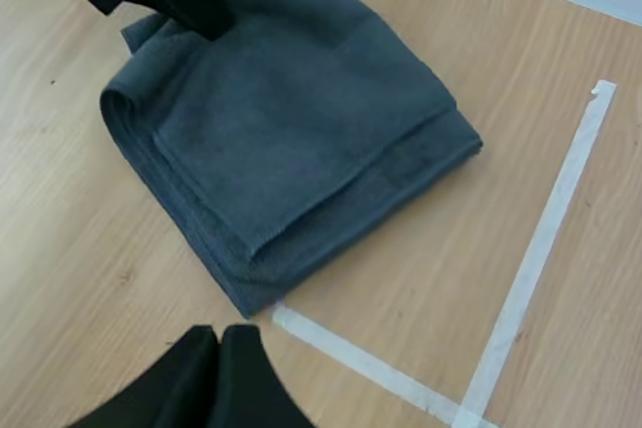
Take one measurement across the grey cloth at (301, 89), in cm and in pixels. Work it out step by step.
True size ≈ 18.4 cm
Edges: (157, 197), (388, 26)
Size in pixels = √((388 - 157)² + (197 - 26)²) = 287 px
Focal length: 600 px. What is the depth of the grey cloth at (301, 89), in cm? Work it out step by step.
Distance = focal length × true size / size in pixels = 600 × 18.4 / 287 = 38.5 cm
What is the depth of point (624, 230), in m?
0.350
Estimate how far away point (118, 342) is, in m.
0.338
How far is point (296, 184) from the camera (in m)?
0.343
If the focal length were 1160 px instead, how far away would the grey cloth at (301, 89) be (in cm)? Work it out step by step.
Distance = focal length × true size / size in pixels = 1160 × 18.4 / 287 = 74.4 cm
